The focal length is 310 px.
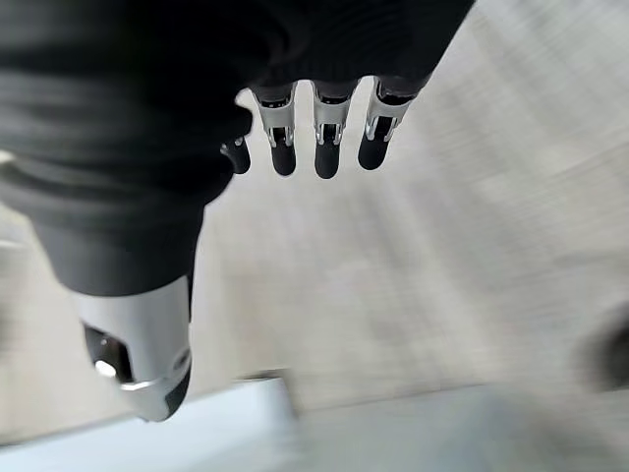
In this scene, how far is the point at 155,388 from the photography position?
72mm

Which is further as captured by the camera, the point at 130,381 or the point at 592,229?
the point at 592,229

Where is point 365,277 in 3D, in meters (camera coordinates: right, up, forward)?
(0.148, -0.063, 0.700)

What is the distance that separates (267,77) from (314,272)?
2.391 ft

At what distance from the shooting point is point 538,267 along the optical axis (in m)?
0.508

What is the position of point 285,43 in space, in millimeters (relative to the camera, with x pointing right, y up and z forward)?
(-3, 43, 66)

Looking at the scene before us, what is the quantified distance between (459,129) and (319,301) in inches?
18.77

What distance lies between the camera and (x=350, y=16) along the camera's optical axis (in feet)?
0.225

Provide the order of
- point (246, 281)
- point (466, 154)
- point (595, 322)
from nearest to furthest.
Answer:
point (595, 322) → point (466, 154) → point (246, 281)

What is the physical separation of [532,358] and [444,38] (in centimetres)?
58.9

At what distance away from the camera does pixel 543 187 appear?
20.11 inches

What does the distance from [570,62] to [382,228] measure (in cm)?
40.5

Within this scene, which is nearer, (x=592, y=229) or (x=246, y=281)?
(x=592, y=229)

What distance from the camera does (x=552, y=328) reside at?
0.490m

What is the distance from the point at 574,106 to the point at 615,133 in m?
0.072

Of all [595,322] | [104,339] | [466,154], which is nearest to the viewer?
[104,339]

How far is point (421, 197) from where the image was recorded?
0.634m

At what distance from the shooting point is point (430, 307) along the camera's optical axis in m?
0.608

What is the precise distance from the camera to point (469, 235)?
575 millimetres

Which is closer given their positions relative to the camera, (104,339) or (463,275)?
(104,339)

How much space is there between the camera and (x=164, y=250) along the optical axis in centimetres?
5.8

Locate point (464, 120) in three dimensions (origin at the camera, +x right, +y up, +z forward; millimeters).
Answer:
(313, 245, 594)

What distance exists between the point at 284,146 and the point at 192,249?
13.2 cm
